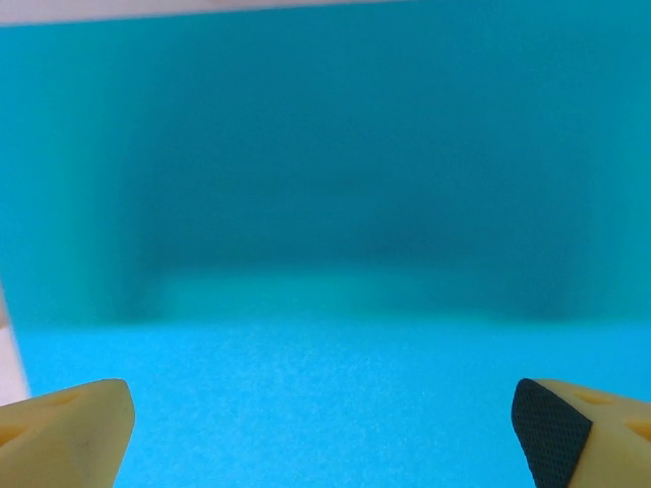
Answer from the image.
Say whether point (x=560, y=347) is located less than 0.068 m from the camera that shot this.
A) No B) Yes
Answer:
A) No
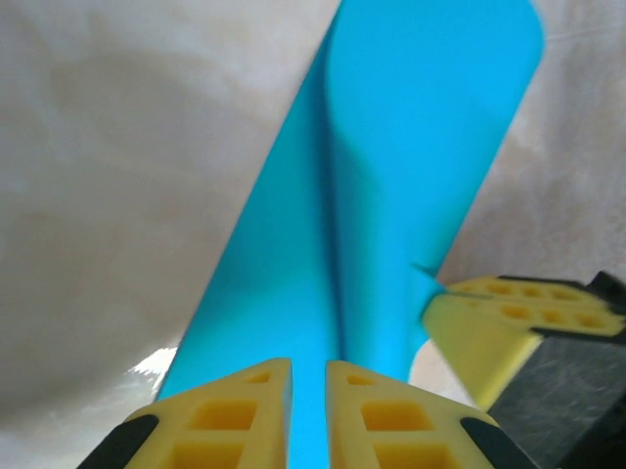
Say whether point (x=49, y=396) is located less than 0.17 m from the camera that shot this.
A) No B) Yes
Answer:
B) Yes
